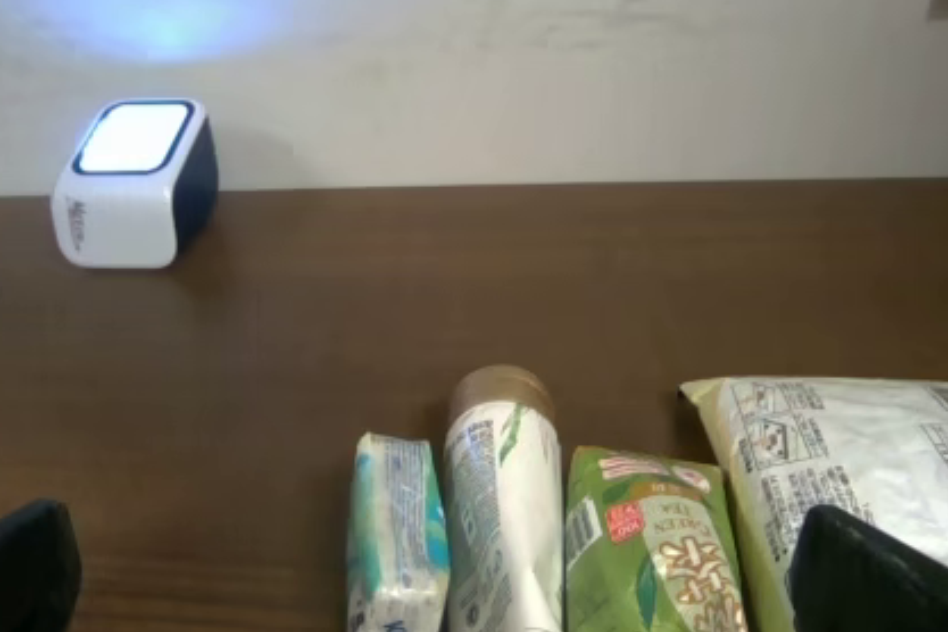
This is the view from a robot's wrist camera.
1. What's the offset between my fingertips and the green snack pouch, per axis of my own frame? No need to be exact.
0.07 meters to the right, 0.12 meters down and 0.10 meters forward
